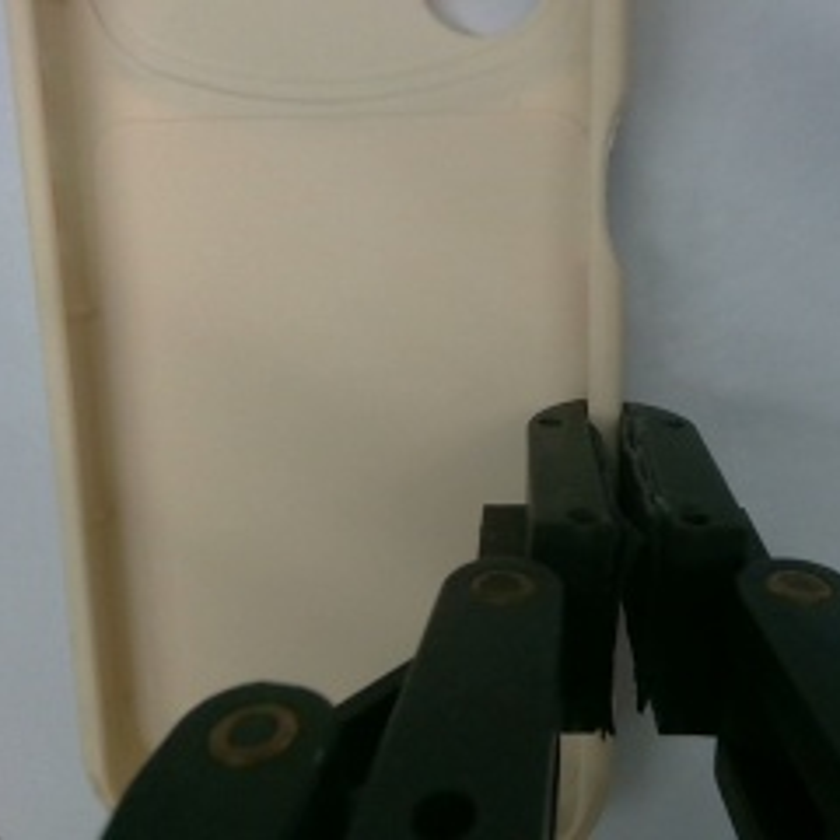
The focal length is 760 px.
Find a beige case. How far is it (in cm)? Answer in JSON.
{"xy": [330, 288], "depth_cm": 9.5}
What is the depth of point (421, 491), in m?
0.100
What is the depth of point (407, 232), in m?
0.093
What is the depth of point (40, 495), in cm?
12.7
